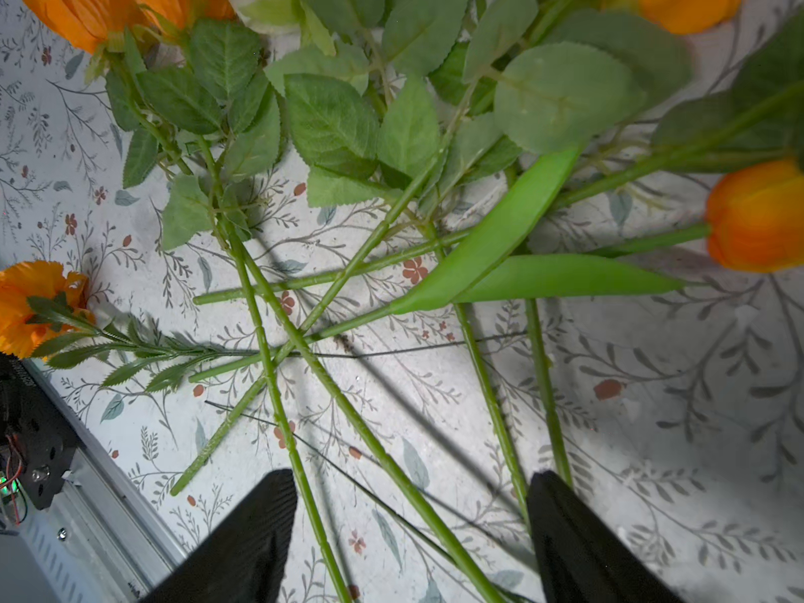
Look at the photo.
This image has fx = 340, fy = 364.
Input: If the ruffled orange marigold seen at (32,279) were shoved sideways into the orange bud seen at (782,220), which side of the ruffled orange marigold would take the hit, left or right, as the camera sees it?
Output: Right
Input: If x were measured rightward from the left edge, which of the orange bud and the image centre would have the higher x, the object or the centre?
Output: The object
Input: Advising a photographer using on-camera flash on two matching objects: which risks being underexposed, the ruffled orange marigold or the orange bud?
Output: The ruffled orange marigold
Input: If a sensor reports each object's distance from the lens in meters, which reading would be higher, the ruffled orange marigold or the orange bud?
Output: The ruffled orange marigold
